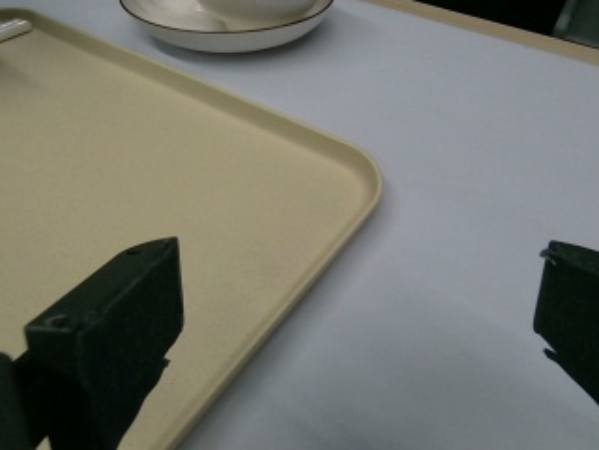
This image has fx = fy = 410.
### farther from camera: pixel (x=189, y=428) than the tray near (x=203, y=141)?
no

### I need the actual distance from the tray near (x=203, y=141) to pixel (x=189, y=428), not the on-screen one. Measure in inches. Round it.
About 7 in, straight-line.

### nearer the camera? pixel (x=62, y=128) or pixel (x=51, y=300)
pixel (x=51, y=300)

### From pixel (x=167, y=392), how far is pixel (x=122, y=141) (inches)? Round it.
6 in

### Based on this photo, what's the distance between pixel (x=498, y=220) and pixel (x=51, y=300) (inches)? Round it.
Roughly 9 in in a straight line.

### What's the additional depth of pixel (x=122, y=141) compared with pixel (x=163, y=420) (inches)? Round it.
Close to 4 in.

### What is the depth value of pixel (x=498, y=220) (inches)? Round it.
8 in.

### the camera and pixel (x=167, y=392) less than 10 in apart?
yes

